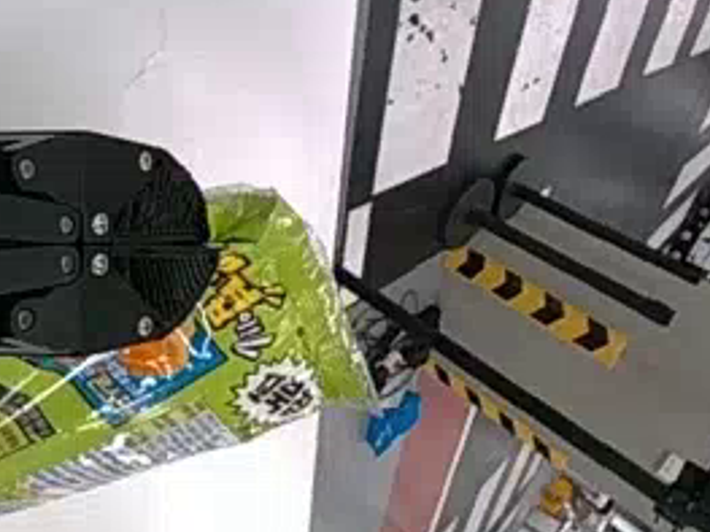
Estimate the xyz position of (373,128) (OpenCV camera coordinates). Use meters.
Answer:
(0.058, -0.402, 1.692)

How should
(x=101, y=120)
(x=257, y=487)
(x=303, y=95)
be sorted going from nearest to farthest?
(x=101, y=120) < (x=303, y=95) < (x=257, y=487)

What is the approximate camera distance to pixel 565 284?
7.772 feet

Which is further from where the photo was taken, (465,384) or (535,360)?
(465,384)

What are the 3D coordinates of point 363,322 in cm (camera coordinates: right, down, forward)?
(3.5, 21.3, 223.6)

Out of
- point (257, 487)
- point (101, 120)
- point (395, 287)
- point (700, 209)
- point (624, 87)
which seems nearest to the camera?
point (101, 120)

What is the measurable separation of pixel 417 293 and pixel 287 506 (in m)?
1.876

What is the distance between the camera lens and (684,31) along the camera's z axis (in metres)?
3.556

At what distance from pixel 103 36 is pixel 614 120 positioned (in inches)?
141.34

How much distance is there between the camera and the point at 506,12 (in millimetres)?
1903

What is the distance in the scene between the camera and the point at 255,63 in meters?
0.326

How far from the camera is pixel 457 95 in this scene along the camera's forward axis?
1950mm

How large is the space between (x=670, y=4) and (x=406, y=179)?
2270mm

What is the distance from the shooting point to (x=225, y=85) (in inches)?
12.57

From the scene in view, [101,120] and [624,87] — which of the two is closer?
[101,120]

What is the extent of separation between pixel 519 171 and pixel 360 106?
50.85 inches

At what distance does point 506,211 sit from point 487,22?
104.4cm

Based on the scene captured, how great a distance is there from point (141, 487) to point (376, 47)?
4.353ft

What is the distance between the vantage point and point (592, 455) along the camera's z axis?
1.385m

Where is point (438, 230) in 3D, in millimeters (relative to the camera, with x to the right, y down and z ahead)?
(341, -143, 2348)

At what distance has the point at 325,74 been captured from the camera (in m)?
0.367

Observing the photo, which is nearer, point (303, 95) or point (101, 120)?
point (101, 120)

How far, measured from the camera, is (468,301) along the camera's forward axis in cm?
255.1
